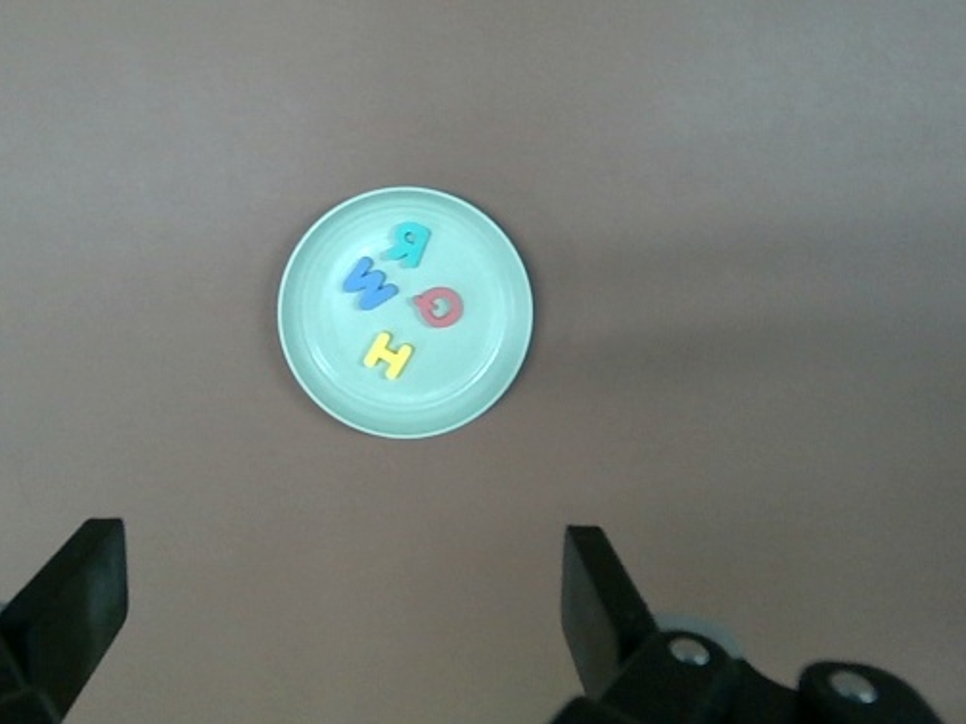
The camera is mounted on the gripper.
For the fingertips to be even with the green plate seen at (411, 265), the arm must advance 44.1 cm.
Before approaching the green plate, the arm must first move 2.4 cm right and 3.7 cm up.
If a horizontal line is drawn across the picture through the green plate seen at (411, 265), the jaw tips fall below it.
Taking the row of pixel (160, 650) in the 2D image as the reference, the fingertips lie above it.
